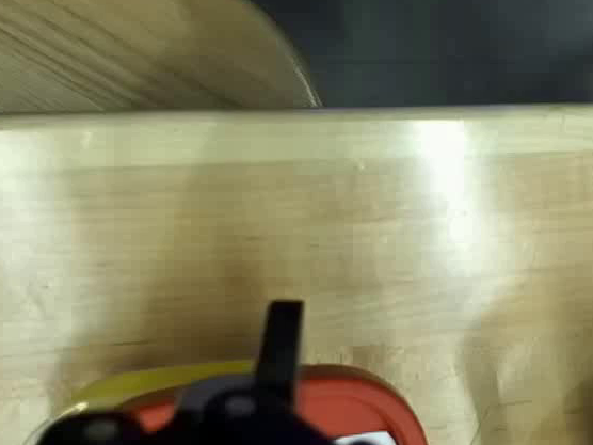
Which is the more faraway one, the point at (307, 210) or the lid at pixel (363, 404)?

The point at (307, 210).

What's the distance from my viewpoint to the point at (83, 253)?

Approximately 12.1 inches.

distance from camera to the point at (3, 372)?

Approximately 12.0 inches.

how far is the point at (547, 92) from the lid at pixel (363, 404) in real life

Approximately 51.2 inches.

